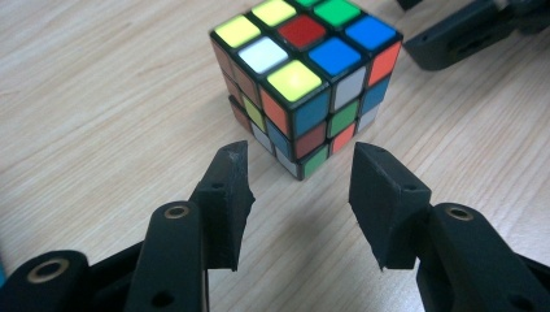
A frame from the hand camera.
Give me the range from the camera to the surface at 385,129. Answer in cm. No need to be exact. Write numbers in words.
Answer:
Fifteen centimetres
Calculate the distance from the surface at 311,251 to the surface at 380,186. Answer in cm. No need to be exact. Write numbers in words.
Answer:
Six centimetres
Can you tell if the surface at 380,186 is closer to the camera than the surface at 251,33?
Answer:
Yes
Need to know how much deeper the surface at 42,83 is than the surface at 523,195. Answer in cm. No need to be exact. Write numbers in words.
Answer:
Seven centimetres
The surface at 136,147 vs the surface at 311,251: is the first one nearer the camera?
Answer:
No
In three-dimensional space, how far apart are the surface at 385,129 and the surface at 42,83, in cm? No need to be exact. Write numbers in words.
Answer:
Twenty-three centimetres
